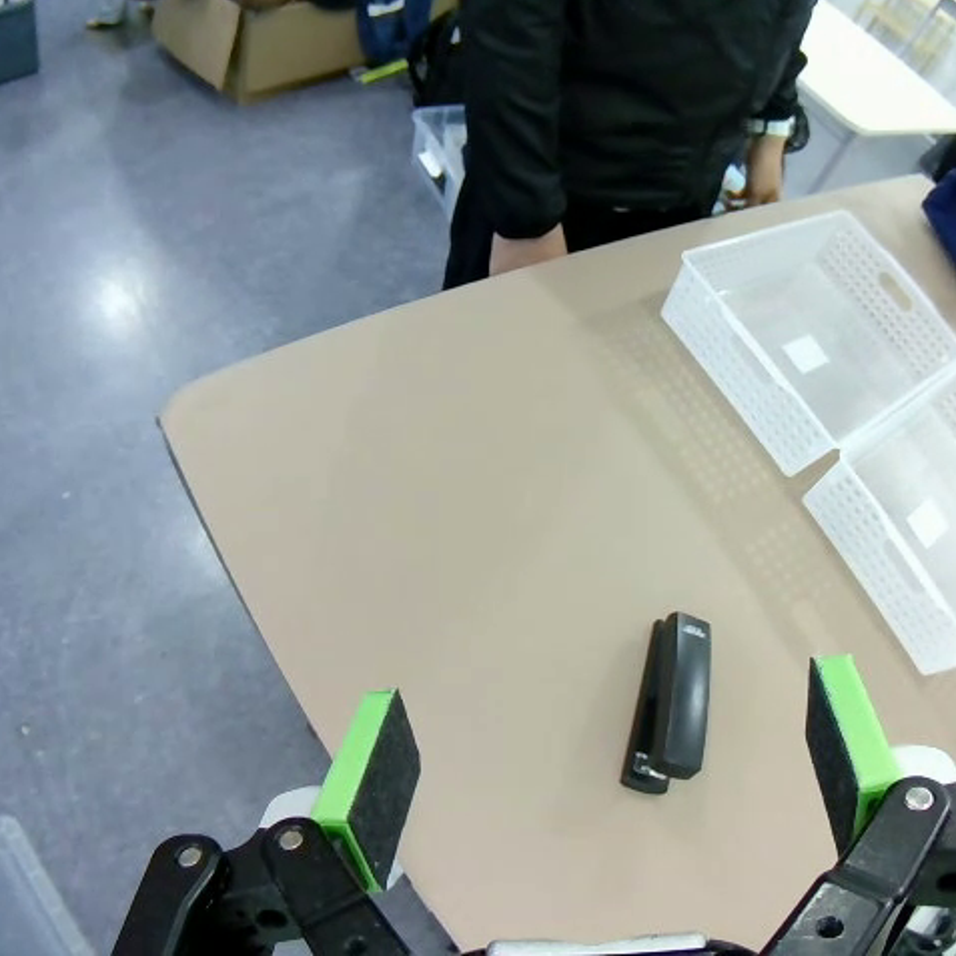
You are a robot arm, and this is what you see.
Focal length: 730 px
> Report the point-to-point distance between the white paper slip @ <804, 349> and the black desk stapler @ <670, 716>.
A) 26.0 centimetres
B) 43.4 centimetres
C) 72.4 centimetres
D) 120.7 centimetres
B)
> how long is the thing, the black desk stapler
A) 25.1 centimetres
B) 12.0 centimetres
B)
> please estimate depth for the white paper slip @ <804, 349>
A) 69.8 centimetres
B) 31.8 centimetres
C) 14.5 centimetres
A)
